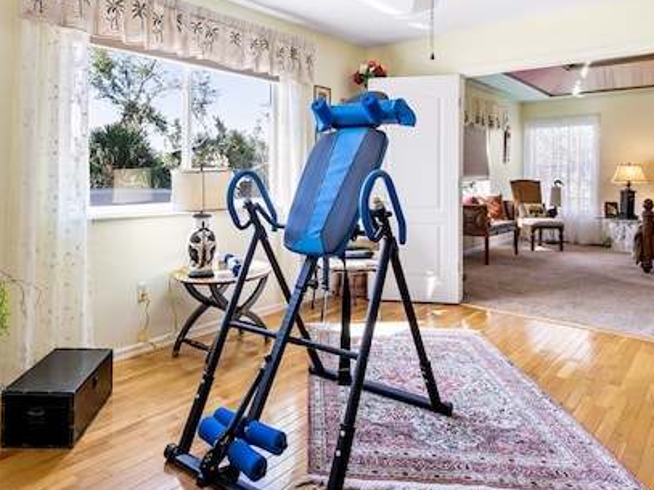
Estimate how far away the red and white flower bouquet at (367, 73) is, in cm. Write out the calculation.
Endpoints: (352, 80), (383, 66)
Actual size ≈ 33.1 cm
Size in the image = sqrt((383 - 352)^2 + (80 - 66)^2) = 34 px
Focal length ≈ 490 px
Distance = focal length * actual size / size in the image = 490 * 33.1 / 34 = 477.0 cm
